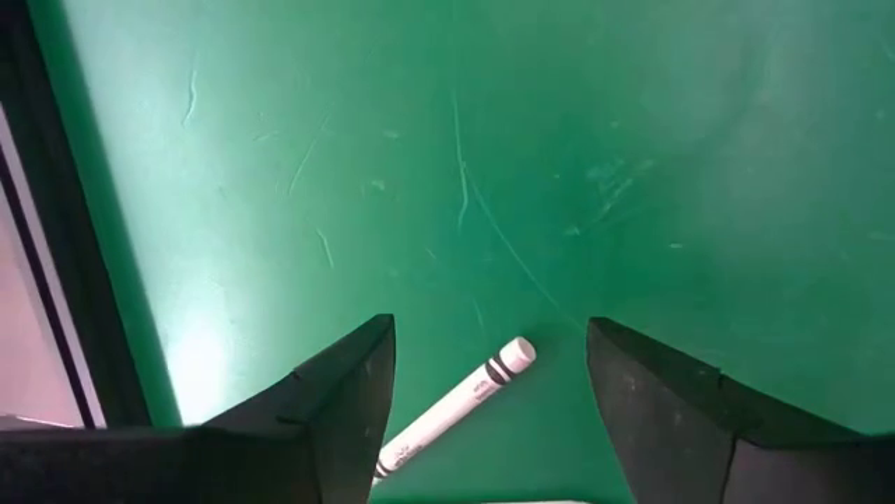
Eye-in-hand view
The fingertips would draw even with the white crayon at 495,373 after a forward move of 0.024 metres.
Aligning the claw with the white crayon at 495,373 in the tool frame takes 0.004 metres to the right and 0.027 metres down.
